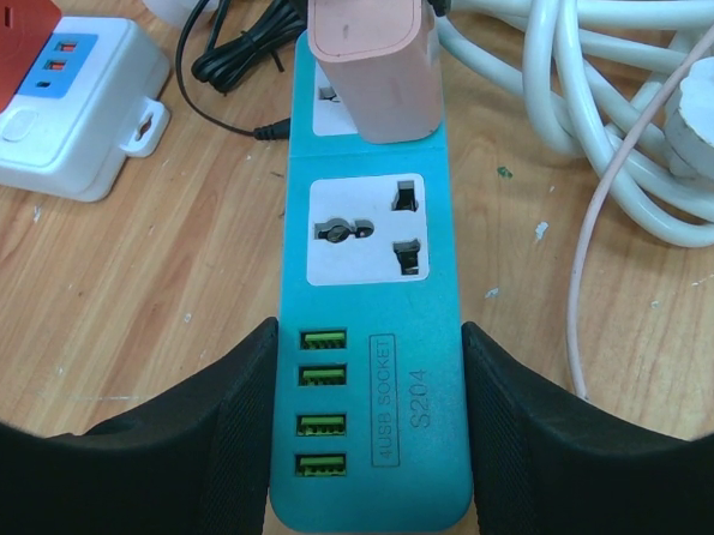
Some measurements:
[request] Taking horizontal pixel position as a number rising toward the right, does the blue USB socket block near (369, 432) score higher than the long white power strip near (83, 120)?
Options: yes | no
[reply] yes
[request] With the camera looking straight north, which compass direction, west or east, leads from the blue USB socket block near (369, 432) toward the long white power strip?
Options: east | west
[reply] west
